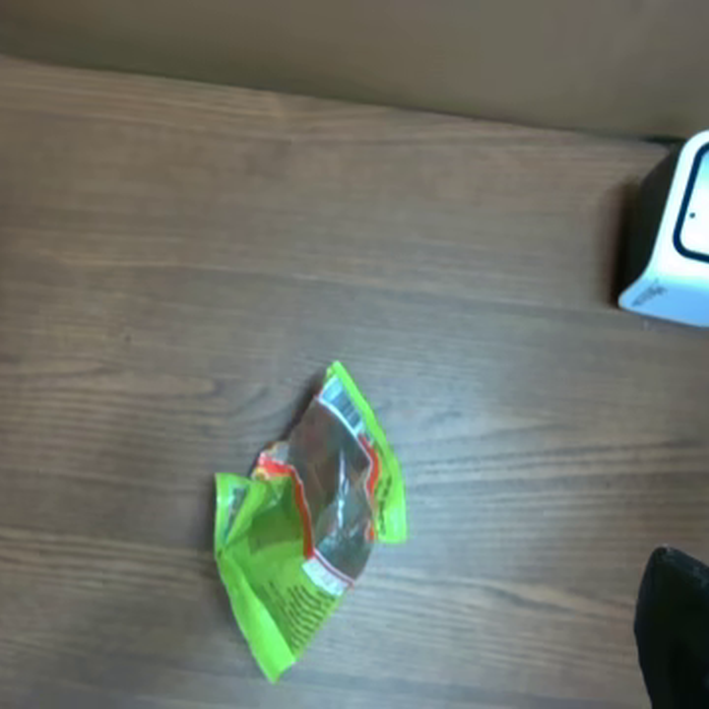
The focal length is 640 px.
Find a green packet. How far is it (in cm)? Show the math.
Pixel: (306, 513)
Edges: (229, 595), (386, 443)
Apparent size = sqrt((386 - 229)^2 + (595 - 443)^2) = 219 px
True size ≈ 14.5 cm
Distance from the camera = focal length * true size / apparent size = 640 * 14.5 / 219 = 42.4 cm
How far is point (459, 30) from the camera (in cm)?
46.9
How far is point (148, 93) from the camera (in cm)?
54.1
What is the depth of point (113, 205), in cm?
51.4
